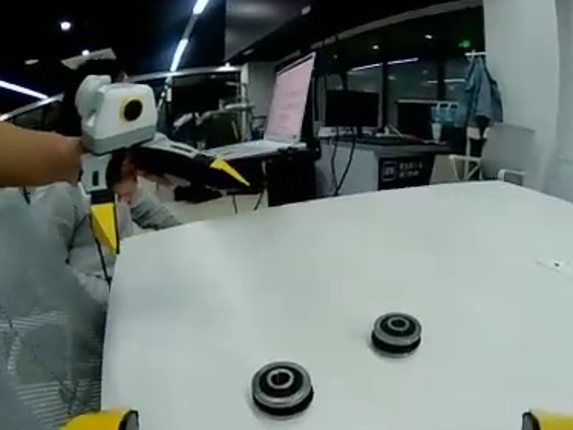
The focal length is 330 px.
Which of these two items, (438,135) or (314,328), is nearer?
(314,328)

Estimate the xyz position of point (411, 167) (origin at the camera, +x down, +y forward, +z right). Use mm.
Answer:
(-364, 2217, 889)

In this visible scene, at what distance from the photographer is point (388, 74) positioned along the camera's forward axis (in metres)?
3.968

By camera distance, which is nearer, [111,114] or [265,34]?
[111,114]

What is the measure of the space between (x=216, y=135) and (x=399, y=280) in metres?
3.703

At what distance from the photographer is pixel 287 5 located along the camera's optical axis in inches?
24.82

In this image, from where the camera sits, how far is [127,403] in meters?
0.200

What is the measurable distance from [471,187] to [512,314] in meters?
0.685

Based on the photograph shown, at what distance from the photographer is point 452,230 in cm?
51.5

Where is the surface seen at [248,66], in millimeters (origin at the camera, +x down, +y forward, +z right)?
(-2382, 4790, -632)

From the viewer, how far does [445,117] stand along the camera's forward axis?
7.824ft

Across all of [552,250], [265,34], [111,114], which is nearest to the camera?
[111,114]

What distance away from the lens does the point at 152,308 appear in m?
0.335

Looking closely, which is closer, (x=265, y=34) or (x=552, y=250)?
(x=552, y=250)

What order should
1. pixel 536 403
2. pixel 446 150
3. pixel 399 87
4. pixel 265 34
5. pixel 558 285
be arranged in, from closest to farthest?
pixel 536 403 < pixel 558 285 < pixel 265 34 < pixel 446 150 < pixel 399 87

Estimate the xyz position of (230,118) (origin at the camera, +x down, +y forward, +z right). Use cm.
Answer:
(-118.4, 381.0, -68.8)

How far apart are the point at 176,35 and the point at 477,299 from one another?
16.025 feet

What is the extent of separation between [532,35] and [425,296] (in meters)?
2.451

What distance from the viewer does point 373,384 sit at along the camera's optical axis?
0.210 meters

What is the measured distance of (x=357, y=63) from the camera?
14.339 ft

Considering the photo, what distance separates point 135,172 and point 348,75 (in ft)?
15.809

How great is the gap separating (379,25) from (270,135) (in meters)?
3.848

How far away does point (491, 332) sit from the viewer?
247mm
